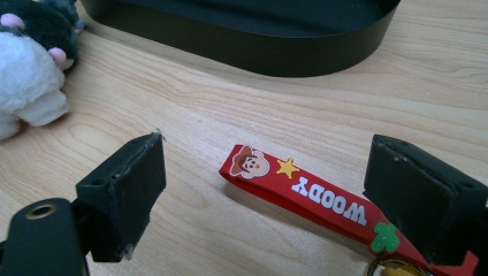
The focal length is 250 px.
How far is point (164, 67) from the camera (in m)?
0.182
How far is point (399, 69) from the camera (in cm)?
16.7
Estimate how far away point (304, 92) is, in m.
0.159
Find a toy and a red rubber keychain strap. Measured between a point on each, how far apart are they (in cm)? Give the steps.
Toy: pixel (39, 24), depth ~ 15.8 cm
Red rubber keychain strap: pixel (268, 176), depth ~ 11.0 cm
Gap across the image ~ 16.6 cm
Depth gap = 15.8 - 11.0 = 4.8 cm
Straight-line distance = sqrt(gap across the image**2 + depth gap**2) = sqrt(16.6**2 + 4.8**2) = 17.3 cm
